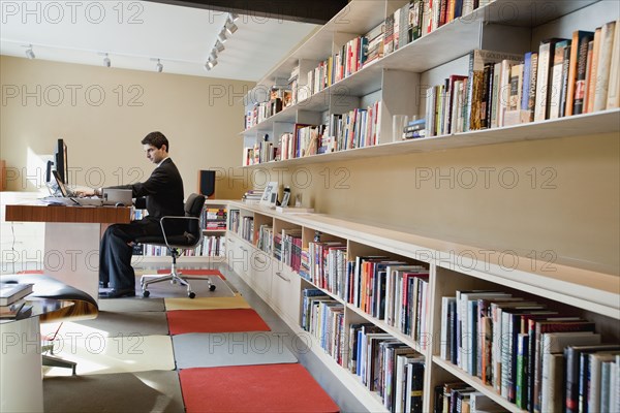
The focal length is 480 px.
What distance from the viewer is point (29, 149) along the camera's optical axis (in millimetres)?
6539

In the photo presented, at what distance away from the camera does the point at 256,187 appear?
6.97m

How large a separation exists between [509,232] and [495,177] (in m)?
0.27

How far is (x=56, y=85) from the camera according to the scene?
6656 millimetres

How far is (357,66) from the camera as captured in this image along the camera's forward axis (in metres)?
3.08

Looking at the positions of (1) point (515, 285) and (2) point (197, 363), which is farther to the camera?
(2) point (197, 363)

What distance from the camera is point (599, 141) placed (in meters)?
1.69

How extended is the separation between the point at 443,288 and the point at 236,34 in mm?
4304

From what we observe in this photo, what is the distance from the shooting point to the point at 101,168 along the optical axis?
270 inches

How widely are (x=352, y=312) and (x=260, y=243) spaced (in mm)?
2074

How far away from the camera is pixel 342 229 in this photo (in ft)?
8.75

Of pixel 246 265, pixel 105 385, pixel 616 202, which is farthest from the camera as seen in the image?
pixel 246 265

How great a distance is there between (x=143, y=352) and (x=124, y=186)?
166 centimetres

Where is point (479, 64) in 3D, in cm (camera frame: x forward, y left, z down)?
(190, -67, -56)

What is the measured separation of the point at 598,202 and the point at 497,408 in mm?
791

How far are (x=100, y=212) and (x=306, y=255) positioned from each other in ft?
4.54

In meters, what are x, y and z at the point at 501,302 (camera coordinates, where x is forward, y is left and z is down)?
(1.64, -0.65, 0.32)

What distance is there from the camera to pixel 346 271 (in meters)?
2.65

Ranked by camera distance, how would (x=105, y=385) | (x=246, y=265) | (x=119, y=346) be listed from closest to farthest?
(x=105, y=385) → (x=119, y=346) → (x=246, y=265)

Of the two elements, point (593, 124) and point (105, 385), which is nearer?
point (593, 124)

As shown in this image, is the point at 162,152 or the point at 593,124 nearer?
the point at 593,124

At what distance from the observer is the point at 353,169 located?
12.4 ft

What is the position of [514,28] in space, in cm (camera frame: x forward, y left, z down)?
(201, -85, -74)
